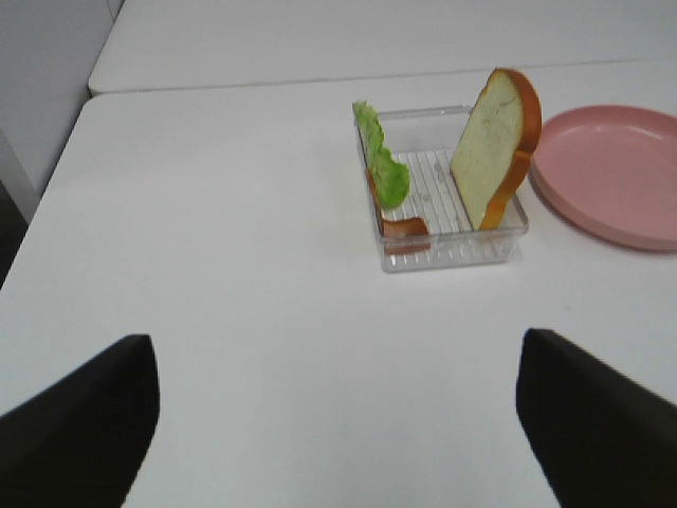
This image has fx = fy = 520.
Between the point at (322,381) and the point at (623,155), the one that comes first in depth is the point at (322,381).
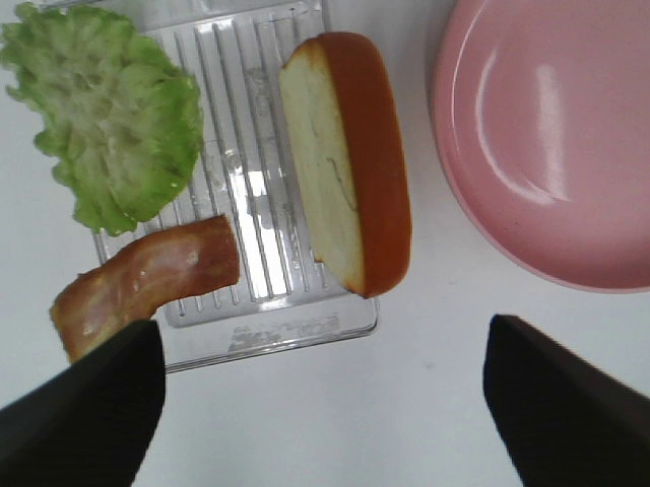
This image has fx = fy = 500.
Between the point at (345,169) and the point at (273,97), the one that comes first in depth is the point at (345,169).
